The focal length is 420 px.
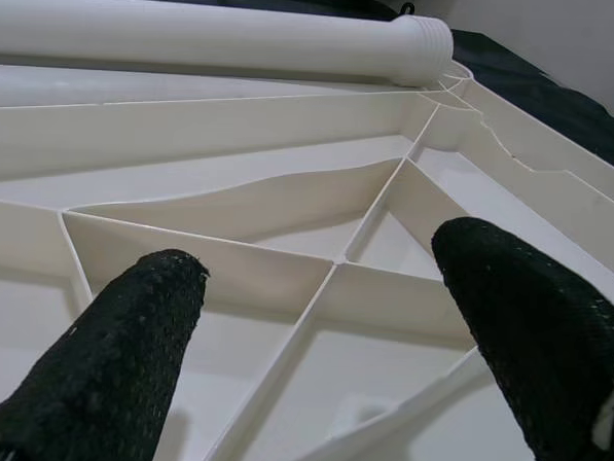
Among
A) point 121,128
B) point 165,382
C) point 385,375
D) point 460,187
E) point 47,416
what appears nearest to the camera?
point 47,416

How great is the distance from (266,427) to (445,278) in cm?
8.4

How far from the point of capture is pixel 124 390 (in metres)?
0.06

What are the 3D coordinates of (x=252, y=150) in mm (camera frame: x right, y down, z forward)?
(-34, -51, 267)

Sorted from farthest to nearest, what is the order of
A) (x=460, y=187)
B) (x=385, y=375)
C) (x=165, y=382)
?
1. (x=460, y=187)
2. (x=385, y=375)
3. (x=165, y=382)

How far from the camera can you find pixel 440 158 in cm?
33.3

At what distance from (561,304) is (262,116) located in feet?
0.72

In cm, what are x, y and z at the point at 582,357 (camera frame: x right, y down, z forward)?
(4.0, 1.8, 6.0)

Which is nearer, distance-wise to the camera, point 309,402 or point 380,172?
point 309,402

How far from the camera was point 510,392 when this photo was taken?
76mm

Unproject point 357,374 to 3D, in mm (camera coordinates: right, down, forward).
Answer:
(20, 57, 167)

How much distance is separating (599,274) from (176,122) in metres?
0.27

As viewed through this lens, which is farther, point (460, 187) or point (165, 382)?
point (460, 187)

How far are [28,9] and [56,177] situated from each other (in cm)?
11.2

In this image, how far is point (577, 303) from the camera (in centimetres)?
6.4

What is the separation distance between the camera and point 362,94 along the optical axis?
297 mm

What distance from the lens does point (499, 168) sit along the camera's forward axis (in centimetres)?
32.5

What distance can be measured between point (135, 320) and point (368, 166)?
7.06 inches

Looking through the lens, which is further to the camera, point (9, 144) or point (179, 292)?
point (9, 144)

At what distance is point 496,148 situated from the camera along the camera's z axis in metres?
0.33

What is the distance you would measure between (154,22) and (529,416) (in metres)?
0.28

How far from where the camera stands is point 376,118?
0.32 metres

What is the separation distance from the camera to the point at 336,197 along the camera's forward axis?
0.23 meters
